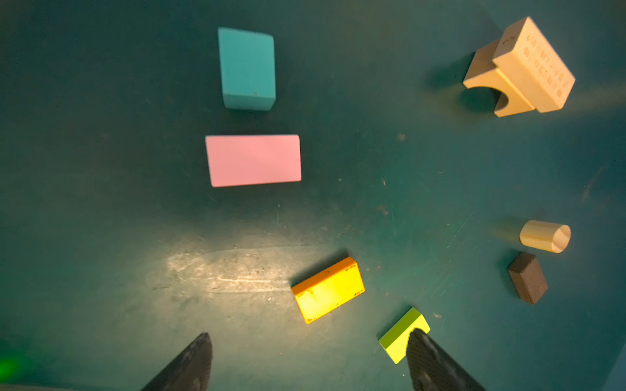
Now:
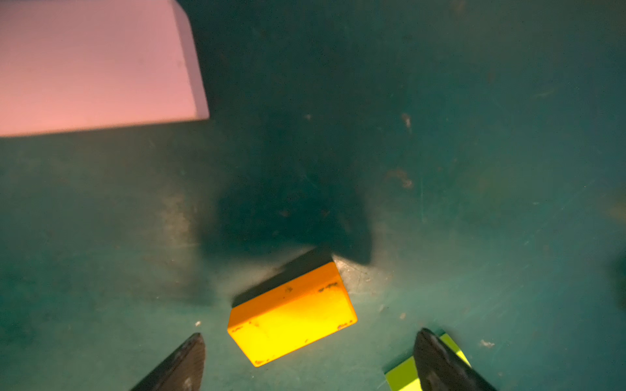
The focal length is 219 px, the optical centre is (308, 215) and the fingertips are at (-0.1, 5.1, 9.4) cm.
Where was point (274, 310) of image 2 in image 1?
[321, 282]
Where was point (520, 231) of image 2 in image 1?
[443, 240]
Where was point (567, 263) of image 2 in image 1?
[471, 259]
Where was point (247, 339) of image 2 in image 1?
[304, 303]
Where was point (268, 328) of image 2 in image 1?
[317, 295]
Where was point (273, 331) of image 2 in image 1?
[319, 297]
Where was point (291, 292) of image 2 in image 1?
[329, 273]
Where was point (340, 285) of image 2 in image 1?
[356, 268]
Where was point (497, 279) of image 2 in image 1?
[436, 269]
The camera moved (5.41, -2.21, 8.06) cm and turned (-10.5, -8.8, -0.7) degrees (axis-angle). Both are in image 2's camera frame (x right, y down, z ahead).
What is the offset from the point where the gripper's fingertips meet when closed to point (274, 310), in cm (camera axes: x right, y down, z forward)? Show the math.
In image 1: (321, 282)
Lens distortion: small
Corrected for the turn = (321, 282) rotated by (10.5, 8.8, 0.7) degrees = (354, 241)
Parallax in x = 354 - 274 = 80 px
Pixels from centre = 354 - 308 = 46 px
Depth = (focal length · move right - pixels from centre · move ahead) / parallax = (219 · 5.41 - 46 · 8.06) / 80 = (1184.79 - 370.76) / 80 = 814.03 / 80 = 10.2 cm
Right of the camera ≈ -1.6 cm
Down from the camera ≈ 4.1 cm
Offset = (right, down, depth) - fingertips = (-1.6, 4.1, 10.2) - (-0.1, 5.1, 9.4) = (-1.5, -1.0, 0.8) cm
Would the fingertips close on that exact spot? maybe
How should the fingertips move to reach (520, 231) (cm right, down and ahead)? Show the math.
In image 1: (443, 240)
Lens distortion: small
Corrected for the turn = (443, 240) rotated by (10.5, 8.8, 0.7) degrees = (494, 202)
Parallax in y = 202 - 231 = -29 px
Pixels from centre = 202 - 215 = -13 px
Depth = (focal length · move down - pixels from centre · move ahead) / parallax = (219 · (-2.21) - (-13) · 8.06) / (-29) = (-483.99 - (-104.78)) / (-29) = -379.21 / (-29) = 13.1 cm
Right of the camera ≈ 12.7 cm
Down from the camera ≈ 0.8 cm
Offset = (right, down, depth) - fingertips = (12.7, 0.8, 13.1) - (-0.1, 5.1, 9.4) = (12.8, -4.3, 3.7) cm
Would the fingertips close on that exact spot? no
